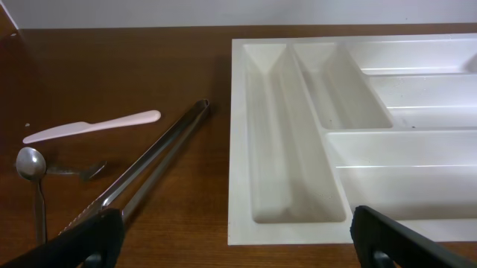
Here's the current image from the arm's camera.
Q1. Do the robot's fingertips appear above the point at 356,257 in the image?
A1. Yes

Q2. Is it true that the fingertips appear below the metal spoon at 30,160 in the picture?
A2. Yes

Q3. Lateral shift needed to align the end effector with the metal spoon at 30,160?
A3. Left 23.2 cm

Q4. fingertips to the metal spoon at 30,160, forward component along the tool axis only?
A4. About 15.5 cm

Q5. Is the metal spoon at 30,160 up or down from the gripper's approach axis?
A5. Down

